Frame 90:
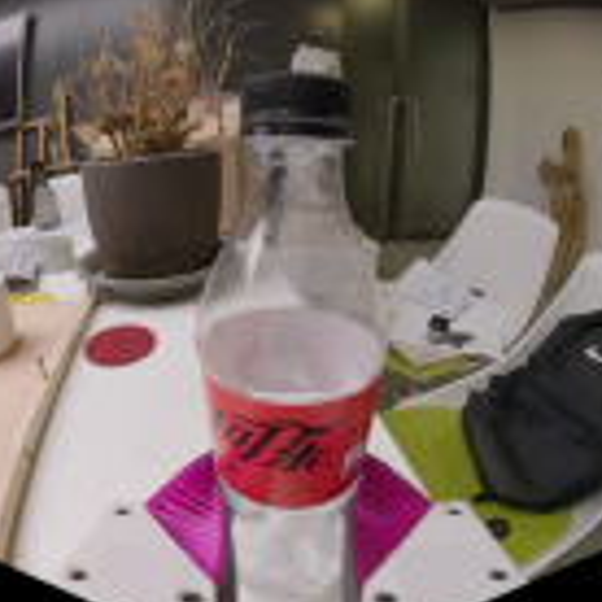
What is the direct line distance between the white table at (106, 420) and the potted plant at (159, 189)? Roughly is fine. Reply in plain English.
approx 0.3 metres
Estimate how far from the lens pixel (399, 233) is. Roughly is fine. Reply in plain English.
It's about 3.5 metres away.
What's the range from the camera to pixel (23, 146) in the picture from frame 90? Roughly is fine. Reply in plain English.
I'd estimate 1.9 metres.
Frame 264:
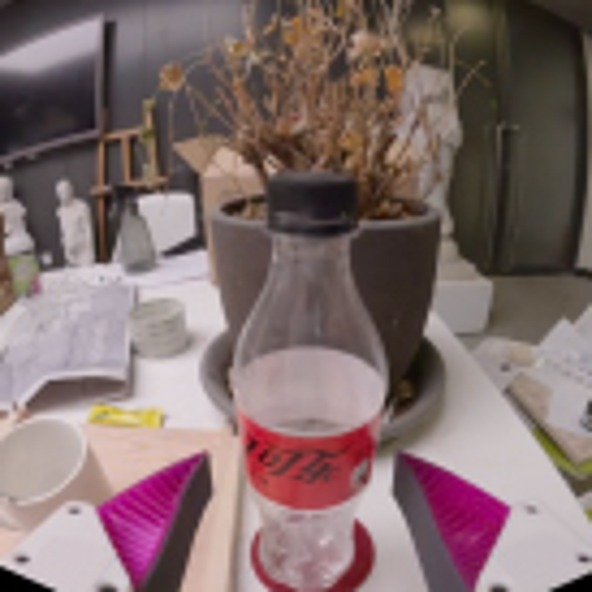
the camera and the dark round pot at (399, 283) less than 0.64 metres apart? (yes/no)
Yes
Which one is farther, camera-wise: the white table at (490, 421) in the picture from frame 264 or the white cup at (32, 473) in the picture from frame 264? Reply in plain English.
That's the white table.
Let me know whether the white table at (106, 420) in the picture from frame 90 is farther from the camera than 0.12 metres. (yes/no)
Yes
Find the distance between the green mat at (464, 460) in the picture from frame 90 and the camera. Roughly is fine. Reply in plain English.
It's about 0.6 metres away.
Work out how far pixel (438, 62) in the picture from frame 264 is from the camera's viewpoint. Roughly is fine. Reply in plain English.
Somewhere near 2.2 metres.
